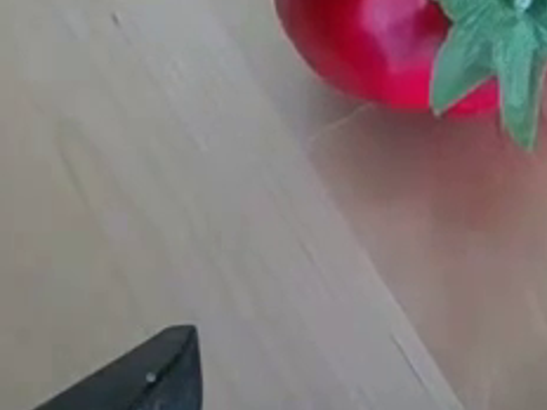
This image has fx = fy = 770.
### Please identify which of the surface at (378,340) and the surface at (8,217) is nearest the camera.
The surface at (378,340).

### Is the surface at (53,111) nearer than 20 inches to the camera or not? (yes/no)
Yes.

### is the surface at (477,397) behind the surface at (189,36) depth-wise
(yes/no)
No.

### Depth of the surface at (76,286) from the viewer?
6.5 inches.

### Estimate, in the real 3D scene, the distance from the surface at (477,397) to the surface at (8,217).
4.2 inches.

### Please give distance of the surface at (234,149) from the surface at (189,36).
1.2 inches.

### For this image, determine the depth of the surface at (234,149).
6.7 inches.

